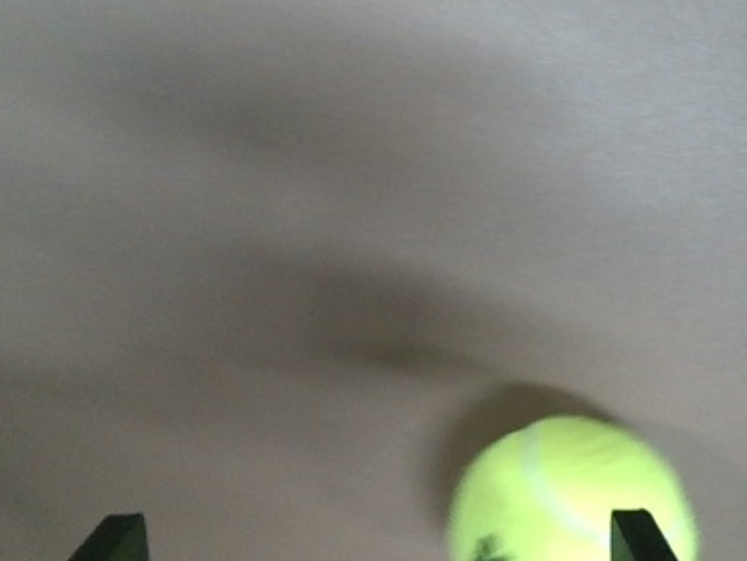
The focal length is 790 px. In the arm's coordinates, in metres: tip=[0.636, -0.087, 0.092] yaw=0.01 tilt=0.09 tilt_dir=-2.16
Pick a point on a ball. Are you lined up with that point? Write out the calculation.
Ball: pixel (537, 497)
Going straight down, the gripper lands at: (408, 378)
Gap right in the picture ≈ 0.036 m
Gap up in the picture ≈ -0.013 m
Picture right, in the arm's axes = (cos(yaw), sin(yaw)) = (cos(0.01), sin(0.01)) = (1.000, 0.010)
Picture up, in the arm's axes = (-sin(yaw), cos(yaw)) = (-0.010, 1.000)
Move = gap right × picture right + gap up × picture up = 0.036 × (1.000, 0.010) + (-0.013) × (-0.010, 1.000) = (0.036, -0.013) m
New position = tip + move = (0.636, -0.087) + (0.036, -0.013) = (0.672, -0.100) m
Length of the move = √(0.036² + (-0.013)²) = 0.038 m
Lined up (within 0.02 m)? 0.038 ≥ 0.02, so no
